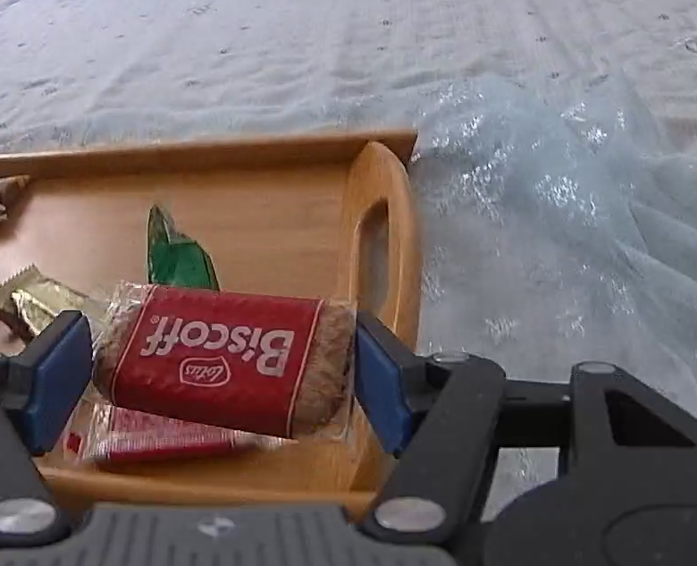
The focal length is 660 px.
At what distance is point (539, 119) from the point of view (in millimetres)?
349

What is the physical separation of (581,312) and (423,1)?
535mm

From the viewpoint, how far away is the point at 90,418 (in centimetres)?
24.3

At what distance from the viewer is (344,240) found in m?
0.327

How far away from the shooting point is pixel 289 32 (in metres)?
0.641

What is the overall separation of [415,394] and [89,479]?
0.147 meters

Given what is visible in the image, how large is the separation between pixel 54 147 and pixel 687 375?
435mm

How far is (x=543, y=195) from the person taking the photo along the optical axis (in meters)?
0.317

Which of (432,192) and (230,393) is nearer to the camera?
(230,393)

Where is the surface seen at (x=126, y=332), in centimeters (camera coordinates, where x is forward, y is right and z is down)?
(14.0, -4.8, 1.2)

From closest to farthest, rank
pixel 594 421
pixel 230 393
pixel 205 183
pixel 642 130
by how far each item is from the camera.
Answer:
pixel 594 421 → pixel 230 393 → pixel 642 130 → pixel 205 183

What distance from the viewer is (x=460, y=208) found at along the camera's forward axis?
0.357m

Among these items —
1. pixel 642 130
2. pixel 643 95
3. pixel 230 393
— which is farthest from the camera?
pixel 643 95

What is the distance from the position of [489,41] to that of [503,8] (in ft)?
0.351

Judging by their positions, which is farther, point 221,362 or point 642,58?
point 642,58

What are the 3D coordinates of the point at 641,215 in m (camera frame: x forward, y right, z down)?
(0.288, 0.137, -0.026)

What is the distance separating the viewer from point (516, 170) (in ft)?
1.116

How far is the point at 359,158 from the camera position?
0.378 metres

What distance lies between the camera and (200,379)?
0.435ft

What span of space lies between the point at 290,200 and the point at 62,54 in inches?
18.39

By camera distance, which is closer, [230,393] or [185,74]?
[230,393]

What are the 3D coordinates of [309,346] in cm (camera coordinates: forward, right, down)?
(13.6, -0.8, 1.3)

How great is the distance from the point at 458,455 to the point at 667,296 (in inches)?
8.77
